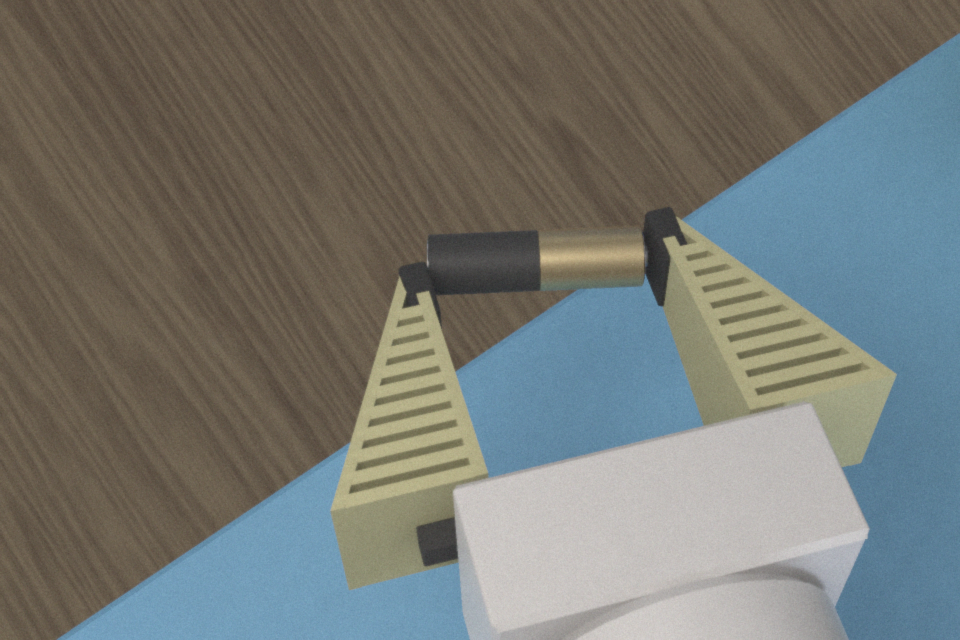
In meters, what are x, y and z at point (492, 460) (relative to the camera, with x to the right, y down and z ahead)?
(0.004, 0.044, 0.448)

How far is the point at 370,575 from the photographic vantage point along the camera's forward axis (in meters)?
0.308

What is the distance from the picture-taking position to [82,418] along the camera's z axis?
1.308m

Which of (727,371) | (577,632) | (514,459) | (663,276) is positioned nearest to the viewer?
(577,632)

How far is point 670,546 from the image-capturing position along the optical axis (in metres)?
0.263

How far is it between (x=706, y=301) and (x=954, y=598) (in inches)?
7.00

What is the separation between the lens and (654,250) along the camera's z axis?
0.332 metres

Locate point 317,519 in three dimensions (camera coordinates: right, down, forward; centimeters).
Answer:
(-5.0, 6.2, 44.5)

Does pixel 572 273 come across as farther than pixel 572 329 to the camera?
No

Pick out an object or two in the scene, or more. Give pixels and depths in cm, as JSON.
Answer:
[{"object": "battery", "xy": [537, 260], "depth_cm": 33.0}]

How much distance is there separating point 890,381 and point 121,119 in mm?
1177

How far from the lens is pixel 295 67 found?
1.382 meters

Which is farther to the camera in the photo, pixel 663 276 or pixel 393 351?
pixel 663 276

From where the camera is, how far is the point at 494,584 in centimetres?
25.9

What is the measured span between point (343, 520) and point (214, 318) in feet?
3.495

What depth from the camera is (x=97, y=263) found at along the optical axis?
4.402 ft

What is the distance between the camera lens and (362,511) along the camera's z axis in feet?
0.931

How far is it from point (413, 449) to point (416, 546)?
0.025 m
